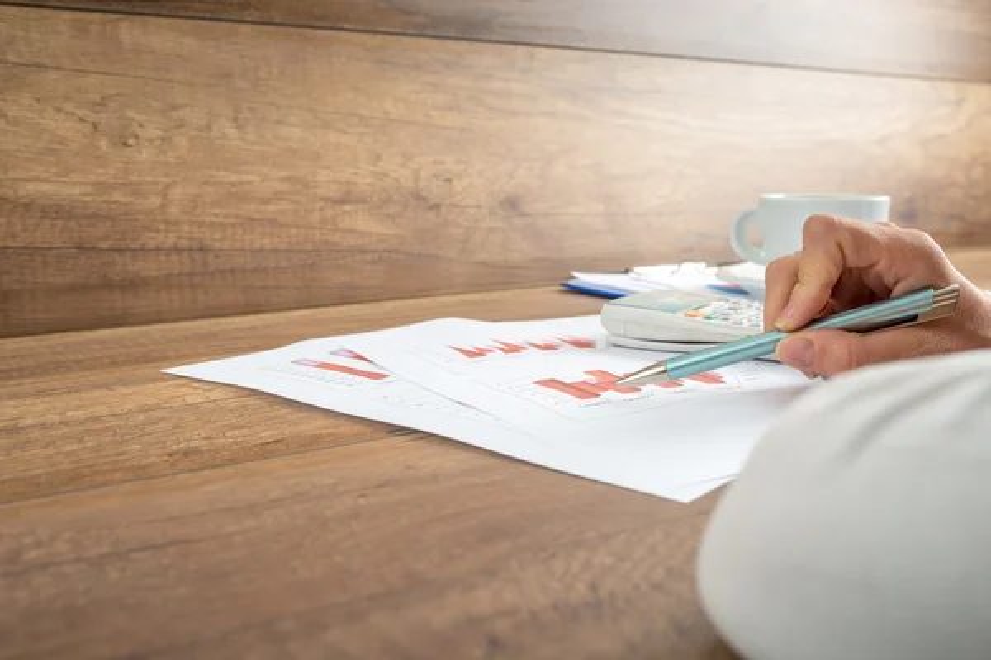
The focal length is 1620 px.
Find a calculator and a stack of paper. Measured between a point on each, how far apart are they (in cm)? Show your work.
Calculator: pixel (682, 317), depth ~ 79.4 cm
Stack of paper: pixel (535, 396), depth ~ 69.1 cm
Gap in the image plane ~ 8.2 cm
Depth gap = 79.4 - 69.1 = 10.3 cm
Straight-line distance = sqrt(gap in the image plane**2 + depth gap**2) = sqrt(8.2**2 + 10.3**2) = 13.2 cm
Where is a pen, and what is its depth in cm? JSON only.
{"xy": [838, 320], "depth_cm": 70.9}
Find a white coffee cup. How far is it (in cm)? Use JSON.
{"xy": [793, 218], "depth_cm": 96.5}
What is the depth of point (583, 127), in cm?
107.7
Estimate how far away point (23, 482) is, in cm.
60.4
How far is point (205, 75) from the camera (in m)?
0.897
